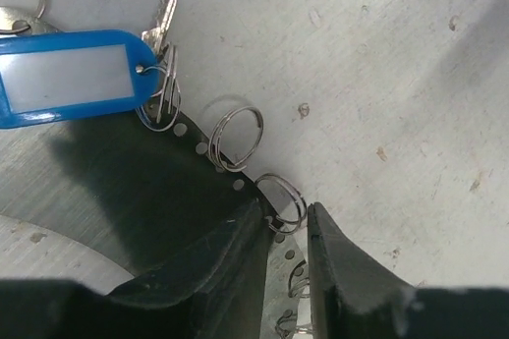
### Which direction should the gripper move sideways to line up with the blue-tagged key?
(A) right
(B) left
(B)

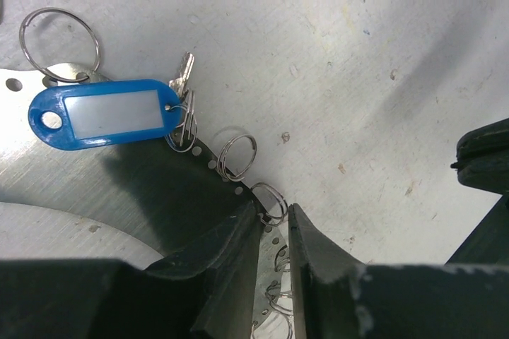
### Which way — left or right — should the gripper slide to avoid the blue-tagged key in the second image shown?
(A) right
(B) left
(A)

